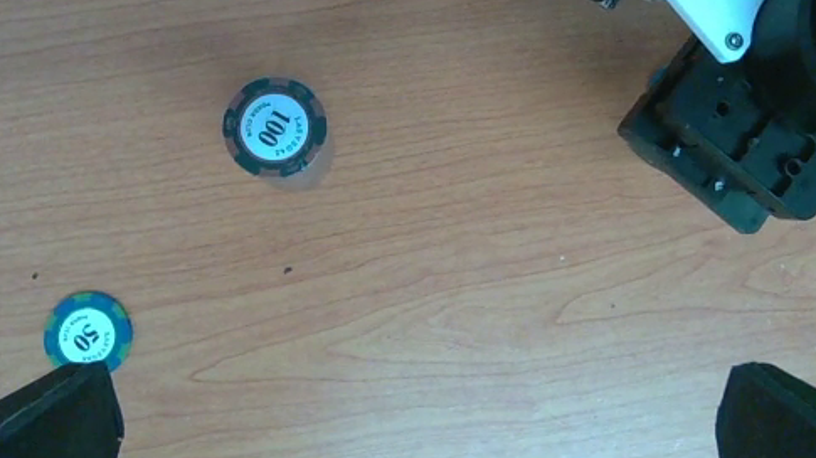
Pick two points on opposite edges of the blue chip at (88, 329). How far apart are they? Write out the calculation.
Actual size ≈ 4.1 cm
Opposite edges: (46, 326), (133, 334)
Size in the image = √((133 − 46)² + (334 − 326)²) = 87 px
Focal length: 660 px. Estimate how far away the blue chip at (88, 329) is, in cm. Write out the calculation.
Depth = focal length × actual size / size in the image = 660 × 4.1 / 87 = 31.1 cm
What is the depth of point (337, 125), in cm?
32.0
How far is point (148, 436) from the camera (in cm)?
30.2
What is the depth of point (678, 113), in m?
0.223
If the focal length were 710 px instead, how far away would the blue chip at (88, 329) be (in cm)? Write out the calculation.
Depth = focal length × actual size / size in the image = 710 × 4.1 / 87 = 33.5 cm
